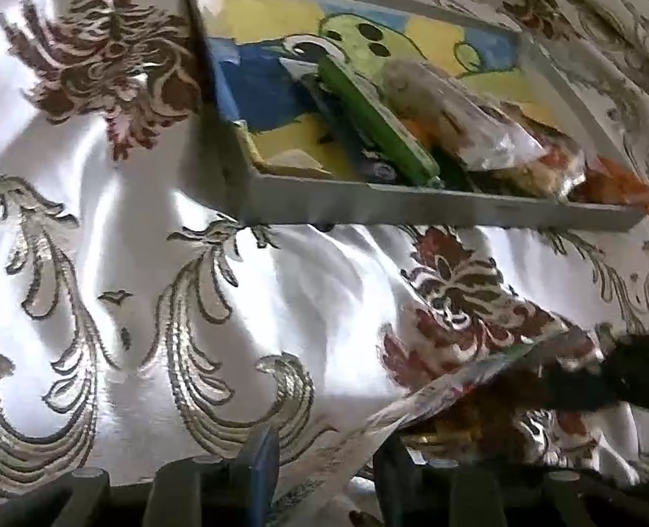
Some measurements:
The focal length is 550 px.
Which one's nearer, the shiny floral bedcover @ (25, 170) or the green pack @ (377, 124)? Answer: The shiny floral bedcover
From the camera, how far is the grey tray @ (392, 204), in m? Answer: 0.291 m
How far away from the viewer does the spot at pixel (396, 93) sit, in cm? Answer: 36.3 cm
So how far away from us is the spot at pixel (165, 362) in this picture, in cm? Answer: 19.7 cm
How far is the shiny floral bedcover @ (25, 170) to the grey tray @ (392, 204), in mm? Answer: 182 mm
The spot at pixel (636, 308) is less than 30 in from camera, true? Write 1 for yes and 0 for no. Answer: 1
